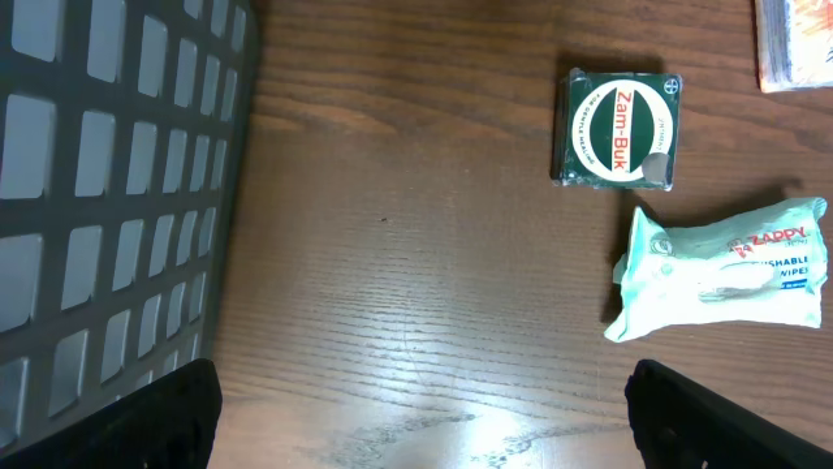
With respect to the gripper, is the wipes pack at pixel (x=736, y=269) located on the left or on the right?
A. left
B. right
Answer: B
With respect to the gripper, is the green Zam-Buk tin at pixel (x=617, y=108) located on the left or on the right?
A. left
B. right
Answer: B
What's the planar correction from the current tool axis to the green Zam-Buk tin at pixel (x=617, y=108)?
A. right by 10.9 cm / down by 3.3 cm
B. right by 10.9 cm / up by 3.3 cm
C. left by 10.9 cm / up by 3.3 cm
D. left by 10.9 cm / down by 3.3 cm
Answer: B
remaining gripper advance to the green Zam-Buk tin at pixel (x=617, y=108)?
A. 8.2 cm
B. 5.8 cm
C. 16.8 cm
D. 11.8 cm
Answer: C
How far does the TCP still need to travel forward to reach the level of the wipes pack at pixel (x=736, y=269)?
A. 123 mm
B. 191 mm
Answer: A
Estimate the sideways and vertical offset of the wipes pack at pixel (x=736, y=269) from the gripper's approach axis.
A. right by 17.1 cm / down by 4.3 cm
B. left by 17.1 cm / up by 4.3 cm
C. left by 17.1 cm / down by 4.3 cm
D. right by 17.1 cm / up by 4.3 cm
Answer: A
